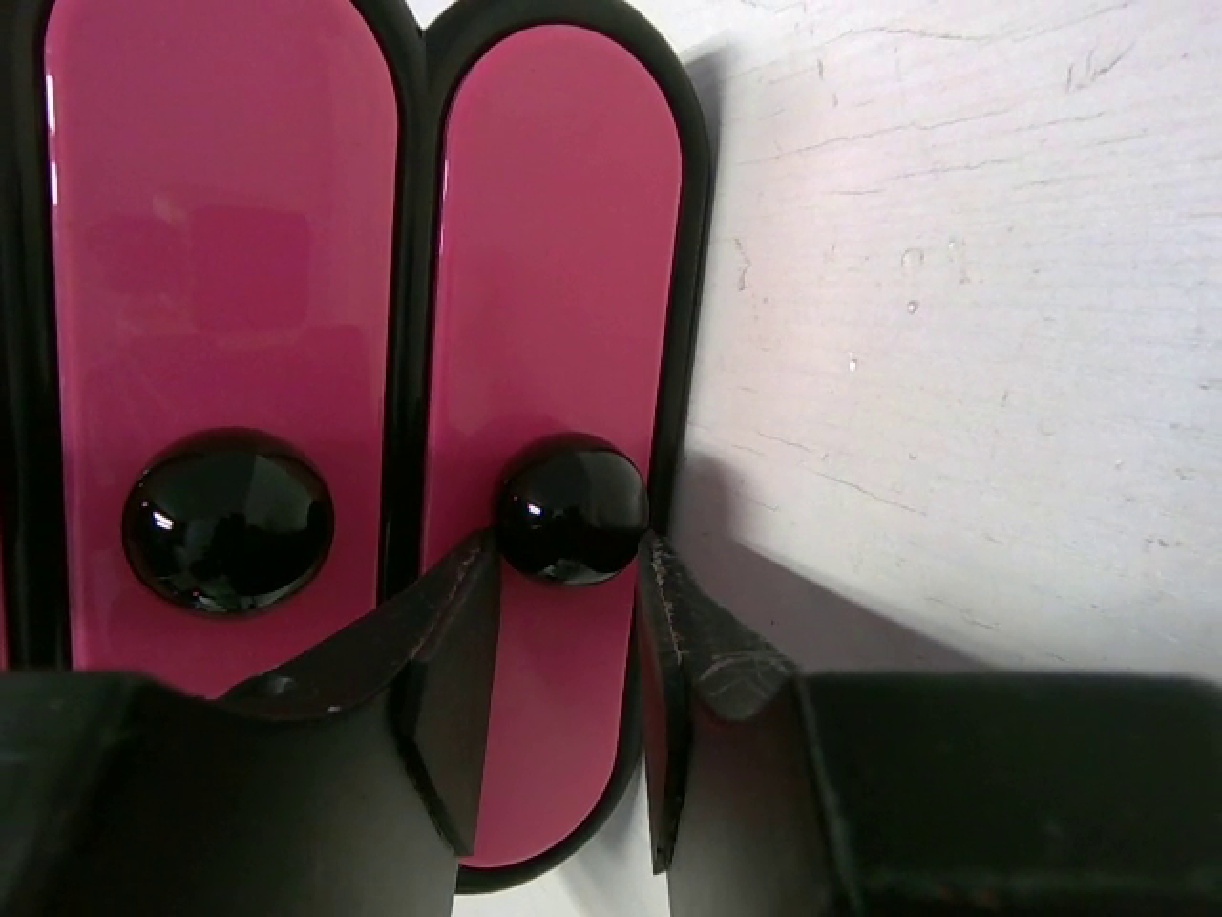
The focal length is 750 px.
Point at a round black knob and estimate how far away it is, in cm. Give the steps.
Pixel: (226, 516)
Endpoints: (228, 430), (228, 614)
Size in the image = 614 - 430 = 184 px
Real size: about 2.9 cm
Distance = focal length * real size / size in the image = 750 * 2.9 / 184 = 11.8 cm
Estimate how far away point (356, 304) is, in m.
0.13
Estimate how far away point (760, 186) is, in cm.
14.6
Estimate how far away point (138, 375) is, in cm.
11.7
